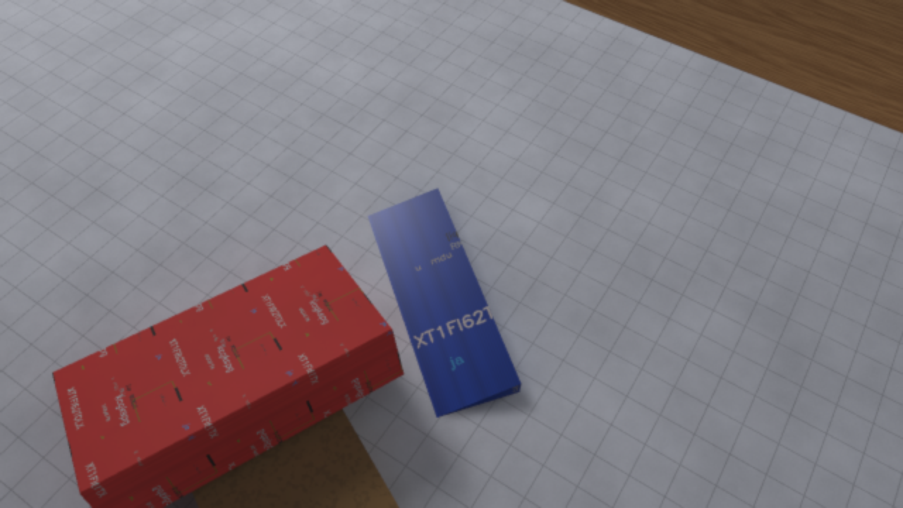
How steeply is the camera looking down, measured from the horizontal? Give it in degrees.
55
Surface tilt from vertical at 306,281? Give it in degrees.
75
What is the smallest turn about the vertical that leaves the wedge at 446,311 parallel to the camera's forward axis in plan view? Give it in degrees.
20
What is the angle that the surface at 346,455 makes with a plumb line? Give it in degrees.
90
